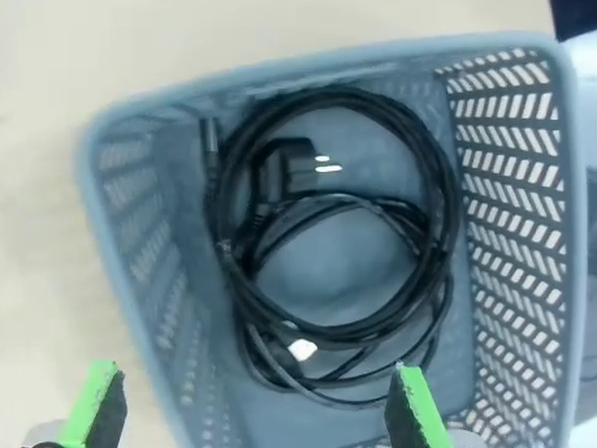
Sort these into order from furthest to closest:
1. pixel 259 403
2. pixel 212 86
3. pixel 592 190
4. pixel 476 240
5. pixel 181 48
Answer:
1. pixel 592 190
2. pixel 259 403
3. pixel 476 240
4. pixel 181 48
5. pixel 212 86

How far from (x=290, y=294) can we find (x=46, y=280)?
0.573ft

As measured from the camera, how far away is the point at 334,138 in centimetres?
30.3

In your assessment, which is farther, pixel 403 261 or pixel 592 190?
pixel 592 190

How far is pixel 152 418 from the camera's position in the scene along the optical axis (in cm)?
33.8

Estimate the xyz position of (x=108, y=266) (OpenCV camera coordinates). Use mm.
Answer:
(-76, 16, 179)

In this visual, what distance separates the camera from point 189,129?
0.943 ft

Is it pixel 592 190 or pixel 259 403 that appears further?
pixel 592 190

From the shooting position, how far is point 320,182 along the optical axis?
0.307 m

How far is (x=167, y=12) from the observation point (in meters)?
0.270

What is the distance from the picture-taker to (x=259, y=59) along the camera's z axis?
28.7 centimetres

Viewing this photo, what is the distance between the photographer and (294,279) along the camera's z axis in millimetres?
322

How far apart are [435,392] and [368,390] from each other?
0.060 meters

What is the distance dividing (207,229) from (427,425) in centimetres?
22.3

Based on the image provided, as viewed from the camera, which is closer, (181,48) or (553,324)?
(553,324)

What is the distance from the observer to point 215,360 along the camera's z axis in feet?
1.067

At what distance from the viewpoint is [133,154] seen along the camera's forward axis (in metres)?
0.236

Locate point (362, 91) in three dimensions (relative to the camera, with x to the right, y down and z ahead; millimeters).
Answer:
(39, -82, 283)

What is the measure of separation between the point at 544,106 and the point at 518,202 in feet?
0.218

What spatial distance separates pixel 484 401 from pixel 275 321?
203 mm

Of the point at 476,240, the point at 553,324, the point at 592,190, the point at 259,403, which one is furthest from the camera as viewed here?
the point at 592,190

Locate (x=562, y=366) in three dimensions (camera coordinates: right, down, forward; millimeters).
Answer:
(157, 83, 241)

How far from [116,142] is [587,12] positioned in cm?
77.8
